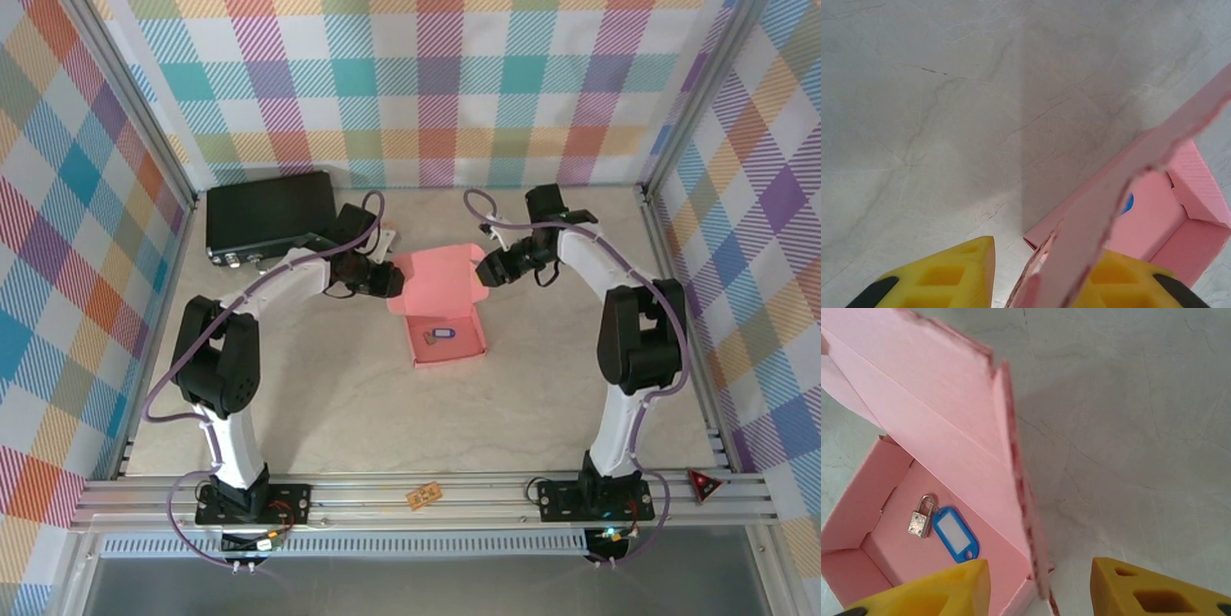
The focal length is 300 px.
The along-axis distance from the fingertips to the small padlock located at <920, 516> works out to 12.5cm.
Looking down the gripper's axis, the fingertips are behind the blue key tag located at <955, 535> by 11.2cm.
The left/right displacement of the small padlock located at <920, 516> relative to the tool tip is 9.1cm to the left.
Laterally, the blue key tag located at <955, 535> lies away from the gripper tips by 6.2cm to the left.
